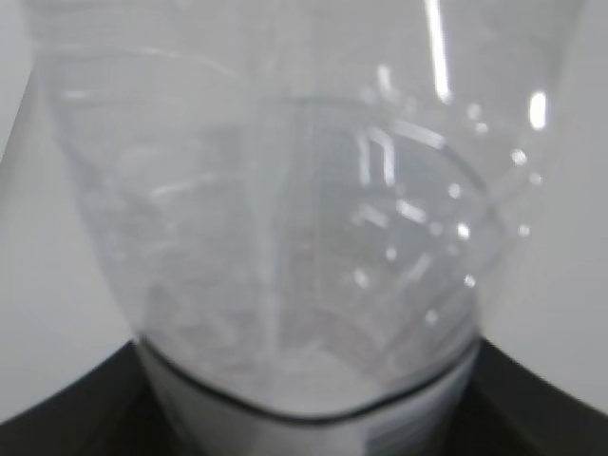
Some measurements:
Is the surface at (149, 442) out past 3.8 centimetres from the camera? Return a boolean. true
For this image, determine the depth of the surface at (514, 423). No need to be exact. 7 centimetres
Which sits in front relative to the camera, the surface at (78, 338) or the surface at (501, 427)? the surface at (501, 427)
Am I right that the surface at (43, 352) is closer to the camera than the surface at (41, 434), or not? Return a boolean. false
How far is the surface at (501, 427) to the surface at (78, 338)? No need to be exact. 44 centimetres
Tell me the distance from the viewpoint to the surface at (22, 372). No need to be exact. 42 centimetres
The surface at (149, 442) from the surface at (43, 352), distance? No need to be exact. 42 centimetres
